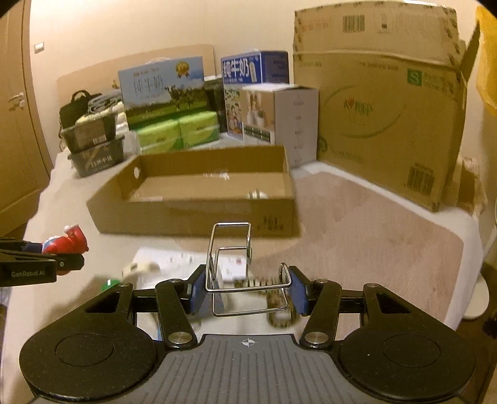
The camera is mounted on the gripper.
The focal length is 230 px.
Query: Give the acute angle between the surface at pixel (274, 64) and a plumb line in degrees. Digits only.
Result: 1
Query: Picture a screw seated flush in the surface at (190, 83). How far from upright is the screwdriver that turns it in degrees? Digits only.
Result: 90
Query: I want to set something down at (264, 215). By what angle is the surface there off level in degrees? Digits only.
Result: 89
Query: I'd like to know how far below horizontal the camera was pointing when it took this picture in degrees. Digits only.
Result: 32
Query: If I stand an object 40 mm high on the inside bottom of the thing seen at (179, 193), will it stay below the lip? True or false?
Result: True
